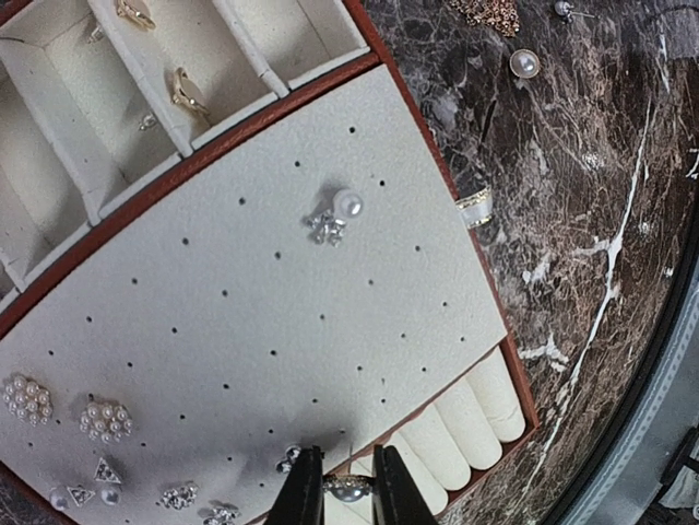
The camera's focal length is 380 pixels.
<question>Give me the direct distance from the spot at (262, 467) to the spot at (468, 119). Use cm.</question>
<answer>12.7 cm</answer>
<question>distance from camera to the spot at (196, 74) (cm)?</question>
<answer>8.2 cm</answer>
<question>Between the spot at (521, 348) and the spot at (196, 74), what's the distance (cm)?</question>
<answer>16.1 cm</answer>
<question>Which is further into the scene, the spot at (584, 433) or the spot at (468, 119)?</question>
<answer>the spot at (584, 433)</answer>
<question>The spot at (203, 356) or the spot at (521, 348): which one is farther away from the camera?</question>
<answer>the spot at (521, 348)</answer>
